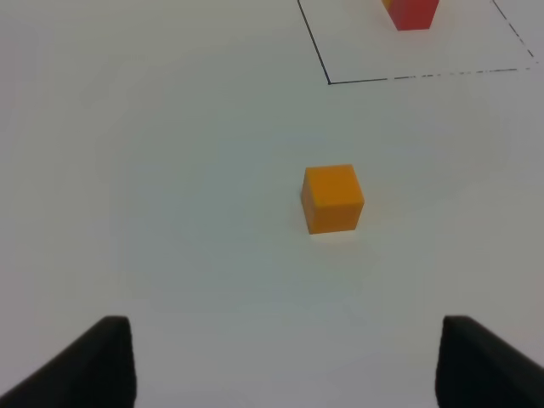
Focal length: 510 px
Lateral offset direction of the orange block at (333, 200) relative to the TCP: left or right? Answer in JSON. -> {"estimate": "right"}
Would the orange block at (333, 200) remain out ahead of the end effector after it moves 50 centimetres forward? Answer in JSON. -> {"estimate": false}
